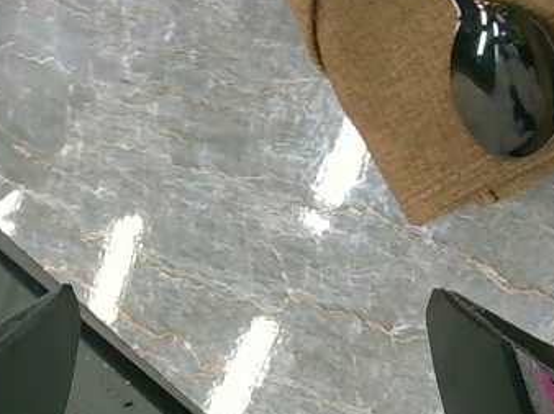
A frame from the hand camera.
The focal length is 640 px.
<question>Determine the distance from the spoon at (508, 77) to the folded olive-brown napkin case at (387, 103).</question>
<answer>51 mm</answer>
<question>between the spot at pixel (222, 85) and the spoon at (508, 77) which is further from camera</question>
<answer>the spot at pixel (222, 85)</answer>
<question>At what distance from the camera does the folded olive-brown napkin case at (387, 103) appear?</question>
<answer>239 mm</answer>
<question>How far does the camera sit from the spot at pixel (22, 287)?</question>
<answer>415 mm</answer>
<question>Camera distance of the spot at pixel (526, 385)?</question>
<answer>97 mm</answer>
